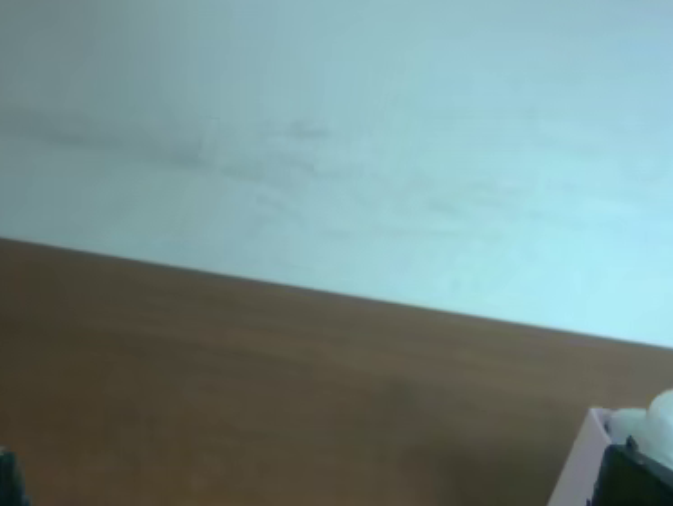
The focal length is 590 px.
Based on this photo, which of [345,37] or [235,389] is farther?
[345,37]

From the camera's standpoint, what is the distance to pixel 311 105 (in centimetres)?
59.0

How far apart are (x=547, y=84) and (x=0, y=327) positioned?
1.792ft

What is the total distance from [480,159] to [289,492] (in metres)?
0.383

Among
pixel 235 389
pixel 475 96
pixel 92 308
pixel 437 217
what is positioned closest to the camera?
pixel 235 389

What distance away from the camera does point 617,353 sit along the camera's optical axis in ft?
2.102

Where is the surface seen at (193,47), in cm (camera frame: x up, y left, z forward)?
(20.0, 14.0, 57.5)

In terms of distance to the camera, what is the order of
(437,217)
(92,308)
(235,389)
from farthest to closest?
(437,217) > (92,308) > (235,389)

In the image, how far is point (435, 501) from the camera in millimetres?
386

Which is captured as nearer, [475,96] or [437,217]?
[475,96]

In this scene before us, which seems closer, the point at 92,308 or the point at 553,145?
the point at 92,308

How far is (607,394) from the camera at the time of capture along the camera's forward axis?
1.819ft

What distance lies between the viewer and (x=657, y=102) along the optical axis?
576mm

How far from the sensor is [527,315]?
0.664 metres

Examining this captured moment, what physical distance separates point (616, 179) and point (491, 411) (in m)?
0.280

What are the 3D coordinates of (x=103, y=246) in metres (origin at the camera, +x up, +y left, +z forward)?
(0.007, 0.263, 0.652)

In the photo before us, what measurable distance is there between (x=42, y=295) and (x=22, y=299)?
17mm

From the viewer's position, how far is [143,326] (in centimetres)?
52.8

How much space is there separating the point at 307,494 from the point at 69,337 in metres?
0.256

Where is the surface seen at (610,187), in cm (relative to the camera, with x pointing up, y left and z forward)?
(6.7, -27.9, 60.7)

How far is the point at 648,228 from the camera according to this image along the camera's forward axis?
0.622 meters

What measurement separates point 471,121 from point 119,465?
0.442 meters

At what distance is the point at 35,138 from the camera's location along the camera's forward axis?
0.612 metres
